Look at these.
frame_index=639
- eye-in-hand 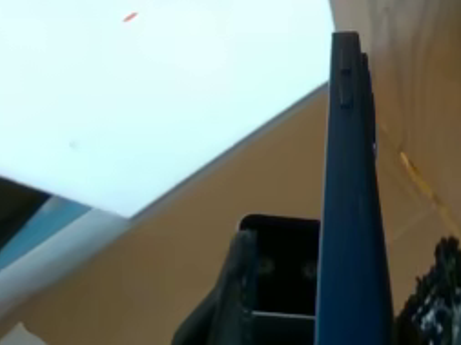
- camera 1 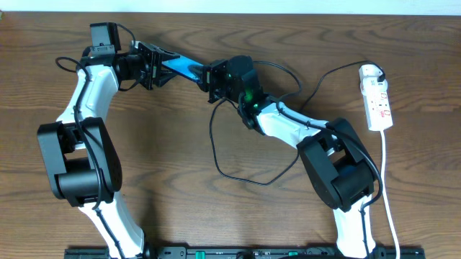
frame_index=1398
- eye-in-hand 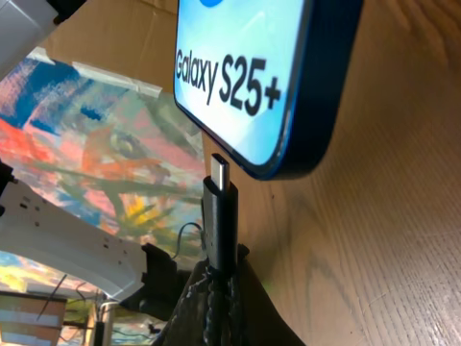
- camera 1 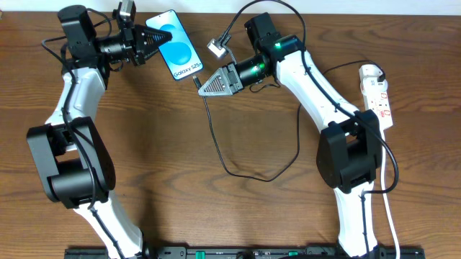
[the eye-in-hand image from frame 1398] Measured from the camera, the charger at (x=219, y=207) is 80 mm away.
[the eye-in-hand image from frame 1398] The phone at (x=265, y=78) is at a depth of 45 mm.
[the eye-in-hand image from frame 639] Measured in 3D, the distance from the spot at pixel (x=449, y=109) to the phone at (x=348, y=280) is 397 mm.
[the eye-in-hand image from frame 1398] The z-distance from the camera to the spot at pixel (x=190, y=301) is 70 mm.
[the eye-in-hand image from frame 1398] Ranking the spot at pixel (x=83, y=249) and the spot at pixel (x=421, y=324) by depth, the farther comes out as the spot at pixel (x=83, y=249).
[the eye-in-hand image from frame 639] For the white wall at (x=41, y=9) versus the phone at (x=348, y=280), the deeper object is the white wall.
